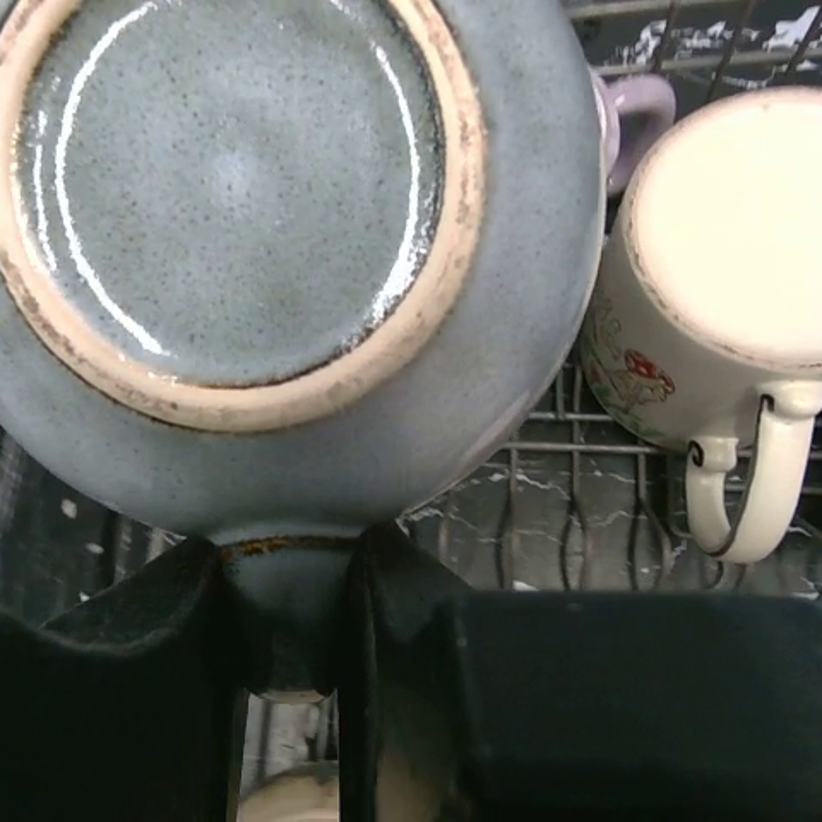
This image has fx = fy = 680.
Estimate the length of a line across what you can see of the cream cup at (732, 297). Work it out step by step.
Physical size ≈ 15.7 cm
Edge pixels: (732, 96), (732, 560)
Size in the image = 560 - 96 = 464 px
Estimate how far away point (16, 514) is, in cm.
37.6
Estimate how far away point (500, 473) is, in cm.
32.5
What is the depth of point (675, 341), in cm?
21.7
